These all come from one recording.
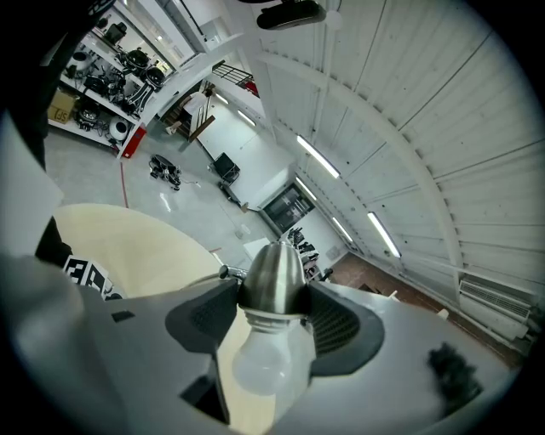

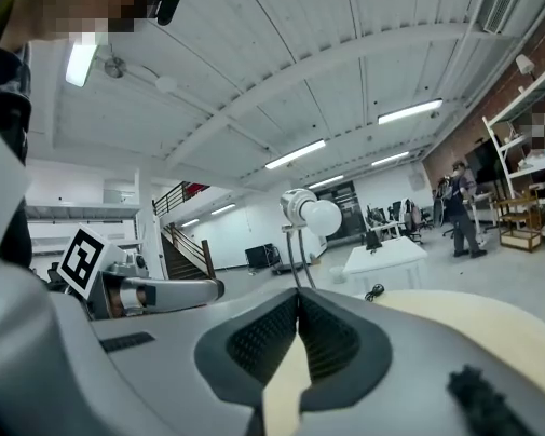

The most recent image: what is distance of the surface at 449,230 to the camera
245 centimeters
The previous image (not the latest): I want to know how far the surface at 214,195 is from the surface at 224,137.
292 centimeters
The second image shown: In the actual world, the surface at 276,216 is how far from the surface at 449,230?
473 centimeters
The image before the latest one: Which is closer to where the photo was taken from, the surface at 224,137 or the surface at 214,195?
the surface at 214,195
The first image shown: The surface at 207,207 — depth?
265 centimeters
